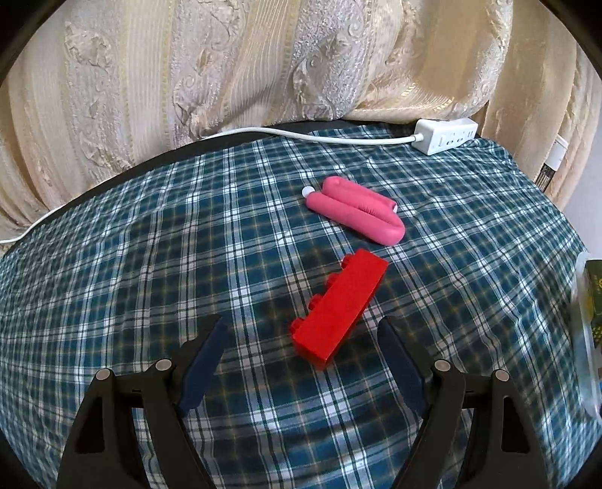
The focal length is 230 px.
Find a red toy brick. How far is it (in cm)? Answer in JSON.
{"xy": [339, 307], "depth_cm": 10.6}
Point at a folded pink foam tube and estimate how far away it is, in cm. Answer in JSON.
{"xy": [358, 215], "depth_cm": 16.3}
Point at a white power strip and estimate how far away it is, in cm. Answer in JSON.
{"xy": [446, 140], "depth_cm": 25.6}
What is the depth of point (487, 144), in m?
0.298
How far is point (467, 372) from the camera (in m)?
0.104
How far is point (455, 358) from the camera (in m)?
0.111
